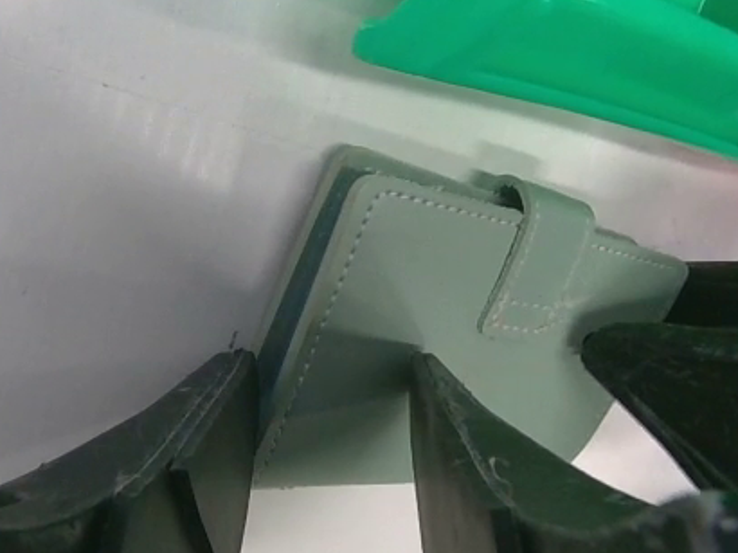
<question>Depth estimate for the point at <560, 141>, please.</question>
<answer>Around 17.6 cm</answer>
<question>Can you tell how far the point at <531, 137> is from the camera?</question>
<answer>Around 17.1 cm</answer>
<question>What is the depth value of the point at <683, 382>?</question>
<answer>Around 16.1 cm</answer>
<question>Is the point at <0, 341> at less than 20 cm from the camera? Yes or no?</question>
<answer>Yes</answer>
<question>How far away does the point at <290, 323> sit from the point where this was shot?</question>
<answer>Around 13.9 cm</answer>
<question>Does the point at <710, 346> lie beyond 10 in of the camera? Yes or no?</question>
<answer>No</answer>
